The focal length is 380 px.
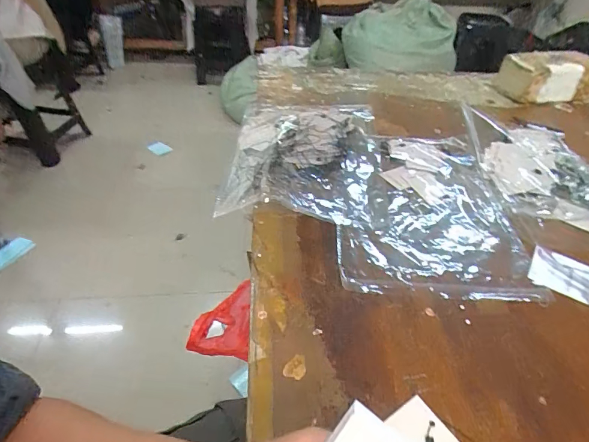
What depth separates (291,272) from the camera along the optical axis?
0.447 m

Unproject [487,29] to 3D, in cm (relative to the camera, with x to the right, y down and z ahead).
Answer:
(125.4, -123.6, 239.7)

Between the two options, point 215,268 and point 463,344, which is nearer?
point 463,344

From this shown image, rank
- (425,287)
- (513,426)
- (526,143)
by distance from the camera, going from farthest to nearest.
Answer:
(526,143), (425,287), (513,426)

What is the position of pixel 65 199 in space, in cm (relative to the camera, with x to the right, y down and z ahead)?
(-103.2, -9.6, 175.9)

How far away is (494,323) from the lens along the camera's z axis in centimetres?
40.5

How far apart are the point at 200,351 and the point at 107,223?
1285 mm

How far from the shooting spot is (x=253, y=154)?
61.1cm

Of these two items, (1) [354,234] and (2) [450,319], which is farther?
(1) [354,234]

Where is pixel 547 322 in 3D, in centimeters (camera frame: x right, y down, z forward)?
(28.2, 11.2, 40.8)

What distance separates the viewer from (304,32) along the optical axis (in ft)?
7.954

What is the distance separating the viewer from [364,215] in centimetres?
51.9

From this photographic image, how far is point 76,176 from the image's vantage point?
1.771m

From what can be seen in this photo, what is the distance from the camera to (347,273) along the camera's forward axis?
45.1cm

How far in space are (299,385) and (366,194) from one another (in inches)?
11.56

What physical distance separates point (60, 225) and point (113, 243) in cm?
28.2

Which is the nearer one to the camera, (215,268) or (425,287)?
(425,287)

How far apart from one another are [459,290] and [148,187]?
1537 millimetres

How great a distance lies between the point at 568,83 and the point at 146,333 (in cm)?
182.1

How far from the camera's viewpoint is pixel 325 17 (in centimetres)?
218.8

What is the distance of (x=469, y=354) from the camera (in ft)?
1.247

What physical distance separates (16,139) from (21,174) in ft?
0.502

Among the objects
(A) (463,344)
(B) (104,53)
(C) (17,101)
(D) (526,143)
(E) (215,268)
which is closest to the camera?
(A) (463,344)
